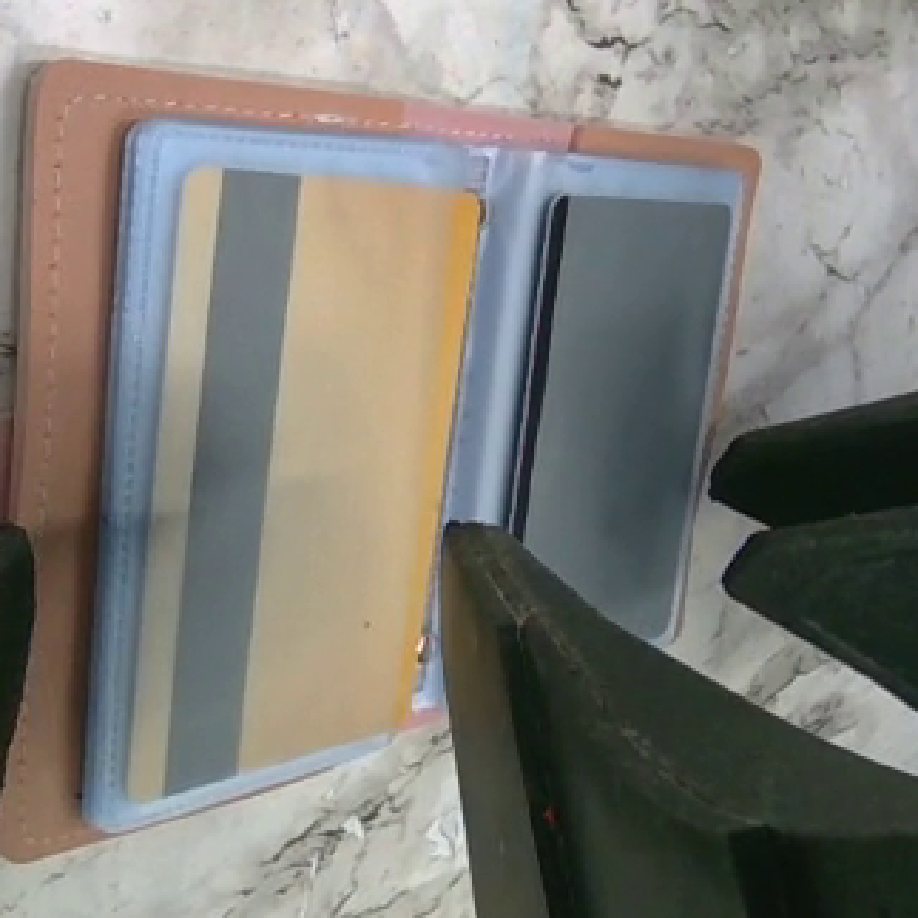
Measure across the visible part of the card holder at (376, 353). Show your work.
Actual size ~ 9.3 cm
Edge pixels: (393, 730), (437, 140)
Size in pixels = sqrt((437 - 393)**2 + (730 - 140)**2) = 592 px
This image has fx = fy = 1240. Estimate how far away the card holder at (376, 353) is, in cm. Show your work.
Depth = focal length * actual size / size in pixels = 1240 * 9.3 / 592 = 19.5 cm
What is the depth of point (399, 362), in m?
0.183
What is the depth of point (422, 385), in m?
0.187
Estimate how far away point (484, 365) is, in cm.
19.6
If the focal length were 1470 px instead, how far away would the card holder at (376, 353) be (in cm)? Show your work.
Depth = focal length * actual size / size in pixels = 1470 * 9.3 / 592 = 23.1 cm
